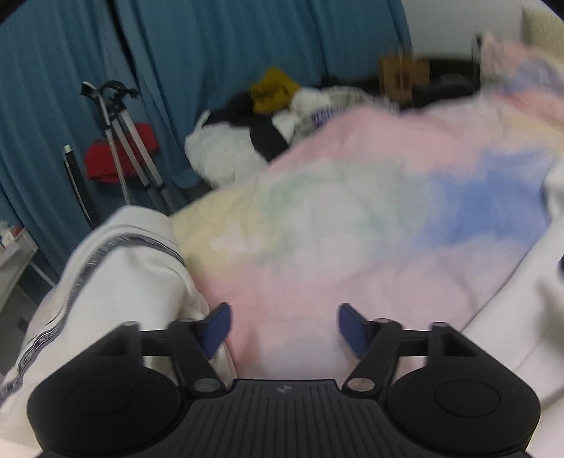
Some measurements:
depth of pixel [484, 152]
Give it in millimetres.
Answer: 365mm
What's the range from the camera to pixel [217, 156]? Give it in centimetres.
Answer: 94.8cm
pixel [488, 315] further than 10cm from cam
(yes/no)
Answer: yes
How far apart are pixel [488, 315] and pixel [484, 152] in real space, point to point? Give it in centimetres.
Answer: 37.4cm
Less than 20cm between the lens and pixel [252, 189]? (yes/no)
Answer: no
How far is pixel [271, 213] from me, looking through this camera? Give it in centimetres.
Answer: 39.2cm
